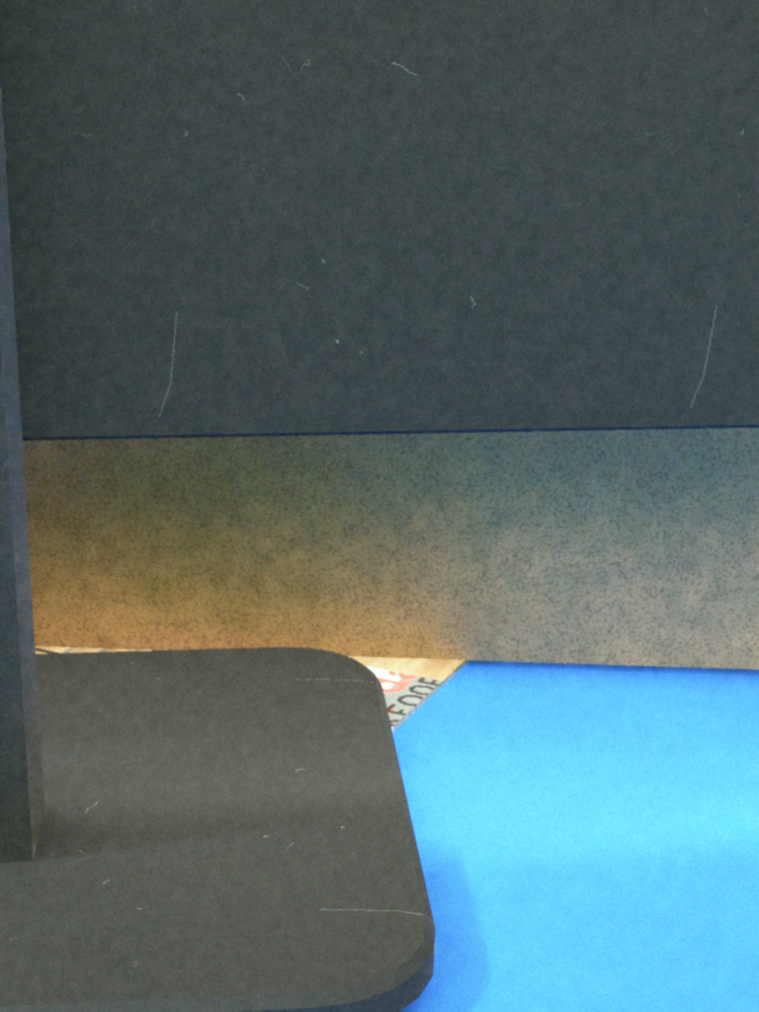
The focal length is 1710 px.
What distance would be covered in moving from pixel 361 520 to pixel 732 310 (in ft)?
0.485

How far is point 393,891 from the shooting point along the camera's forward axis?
353mm

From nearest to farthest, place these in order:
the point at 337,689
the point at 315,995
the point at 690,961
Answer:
the point at 315,995, the point at 690,961, the point at 337,689

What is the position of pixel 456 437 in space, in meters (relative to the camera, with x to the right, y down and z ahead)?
(0.021, -0.019, 0.473)

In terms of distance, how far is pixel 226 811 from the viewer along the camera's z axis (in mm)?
385

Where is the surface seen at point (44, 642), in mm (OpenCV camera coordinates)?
(-98, 40, 500)

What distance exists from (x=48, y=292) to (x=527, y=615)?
18.9 centimetres

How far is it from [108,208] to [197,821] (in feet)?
0.444

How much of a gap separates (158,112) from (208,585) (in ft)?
0.588

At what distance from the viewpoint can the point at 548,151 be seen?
1.158ft

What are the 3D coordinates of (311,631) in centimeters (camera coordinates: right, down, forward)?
(-2.0, 3.6, 49.3)

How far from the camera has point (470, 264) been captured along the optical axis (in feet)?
1.178

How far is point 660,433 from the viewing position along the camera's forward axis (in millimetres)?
469

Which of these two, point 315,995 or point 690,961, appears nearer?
point 315,995

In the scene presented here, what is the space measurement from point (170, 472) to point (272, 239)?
0.141 meters

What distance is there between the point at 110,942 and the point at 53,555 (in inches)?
6.98

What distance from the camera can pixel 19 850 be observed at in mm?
362

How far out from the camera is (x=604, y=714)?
1.518 ft

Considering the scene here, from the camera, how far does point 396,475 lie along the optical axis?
1.566 ft

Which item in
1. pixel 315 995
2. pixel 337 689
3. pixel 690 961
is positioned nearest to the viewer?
pixel 315 995

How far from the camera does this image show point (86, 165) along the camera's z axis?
346 millimetres

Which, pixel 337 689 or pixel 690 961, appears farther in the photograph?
pixel 337 689

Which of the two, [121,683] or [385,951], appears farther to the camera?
[121,683]
